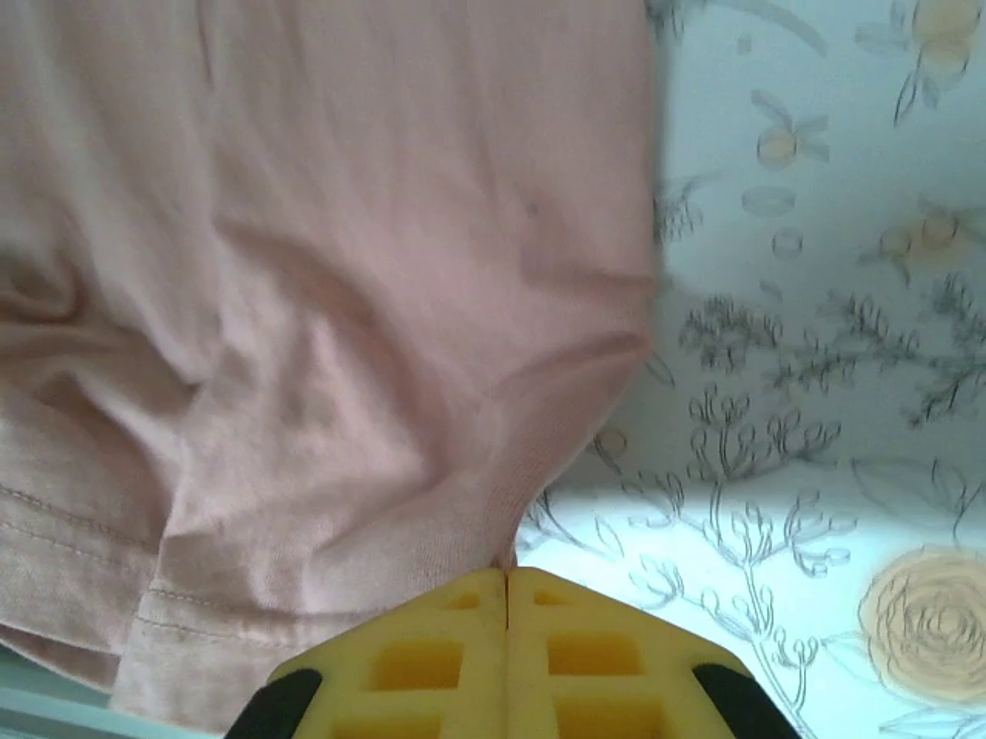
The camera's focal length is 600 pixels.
- Which way is the pink cloth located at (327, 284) from the gripper, left or right?
= left
- Robot, how far forward along the gripper's axis is the pink cloth from your fingertips? Give it in centimeters. Just the number.
= 8.9
- Based on the wrist camera, what up or down move of the end effector aligns it with the pink cloth? Give it in centimeters. Just the number. Positive means up.
= 2.3
